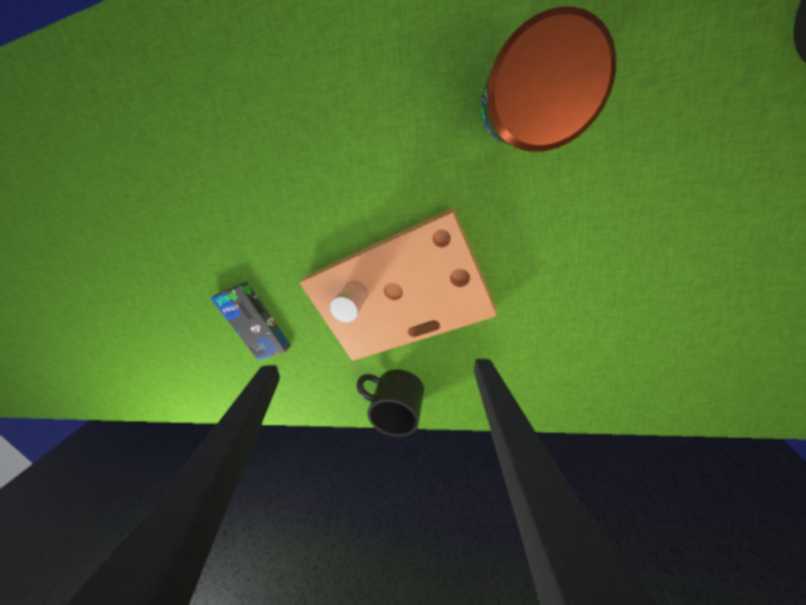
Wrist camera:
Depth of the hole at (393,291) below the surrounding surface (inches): 0.4
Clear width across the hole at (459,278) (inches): 0.9
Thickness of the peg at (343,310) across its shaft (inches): 1.2
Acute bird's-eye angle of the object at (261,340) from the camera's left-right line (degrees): 66
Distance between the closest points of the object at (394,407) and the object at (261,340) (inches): 4.5
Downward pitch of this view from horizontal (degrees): 59
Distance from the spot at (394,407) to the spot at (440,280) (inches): 9.1
